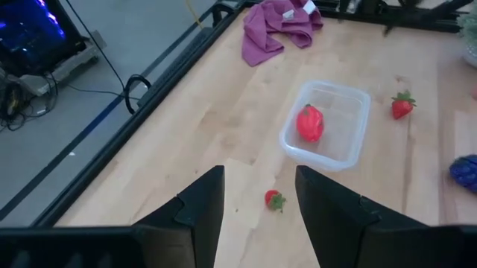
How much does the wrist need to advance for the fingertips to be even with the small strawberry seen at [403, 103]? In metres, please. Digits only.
0.333
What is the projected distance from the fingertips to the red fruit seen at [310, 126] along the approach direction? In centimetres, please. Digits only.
28.8
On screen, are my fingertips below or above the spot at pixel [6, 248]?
above
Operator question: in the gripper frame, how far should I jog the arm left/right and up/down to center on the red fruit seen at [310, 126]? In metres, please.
right 0.106 / down 0.068
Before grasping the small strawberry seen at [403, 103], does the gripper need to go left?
no
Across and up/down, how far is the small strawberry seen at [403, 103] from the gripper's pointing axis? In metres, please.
right 0.285 / down 0.038
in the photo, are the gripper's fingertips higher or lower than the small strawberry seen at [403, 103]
lower
